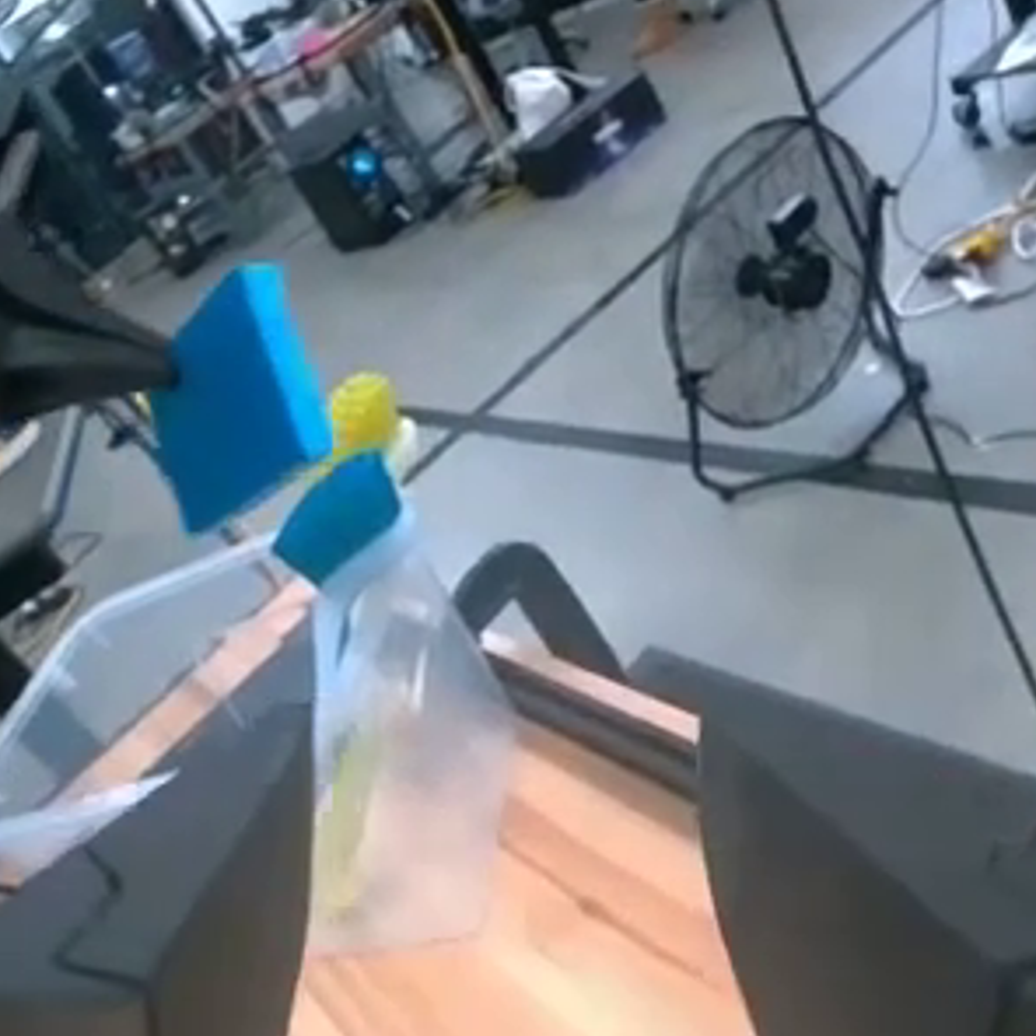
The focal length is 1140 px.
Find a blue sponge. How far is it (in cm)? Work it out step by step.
Position in the image: (243, 421)
Edges: (198, 310), (265, 494)
Size in pixels = √((265 - 198)² + (494 - 310)²) = 196 px
Actual size ≈ 6.6 cm
Distance from the camera = focal length · actual size / size in pixels = 1140 · 6.6 / 196 = 38.4 cm
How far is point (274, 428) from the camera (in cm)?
35.5
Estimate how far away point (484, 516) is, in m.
2.69
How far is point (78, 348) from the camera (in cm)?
39.2
